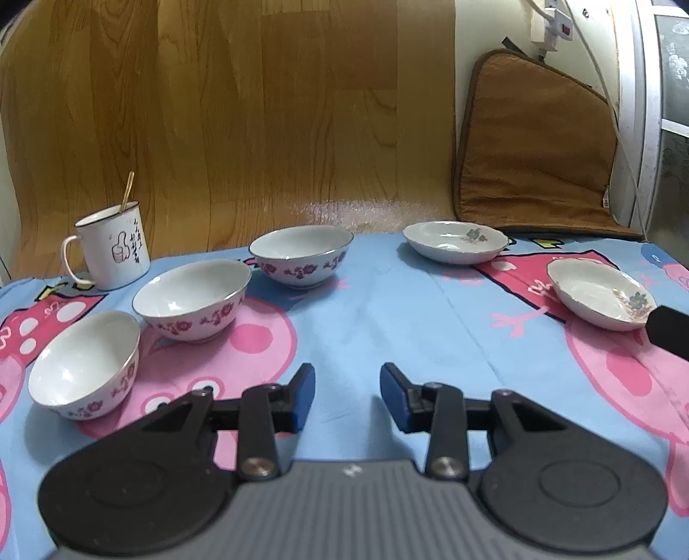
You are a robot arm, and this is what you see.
Q: which is nearer, pixel 427,357 or the white enamel mug @ 114,247
A: pixel 427,357
Q: Depth estimate for the brown cushion @ 534,146, please. (in cm)
A: approx. 41.1 cm
Q: distance camera the wood-pattern sheet @ 237,121
(in cm)
A: approx. 36.0 cm
Q: Give the depth of pixel 392,342 relative to the camera. (in cm)
A: approx. 20.9 cm
Q: In this picture, how far from the camera is pixel 553,326 in cm?
A: approx. 21.3 cm
Q: Looking at this photo, what's the depth of pixel 343,184 in cm?
A: approx. 43.2 cm
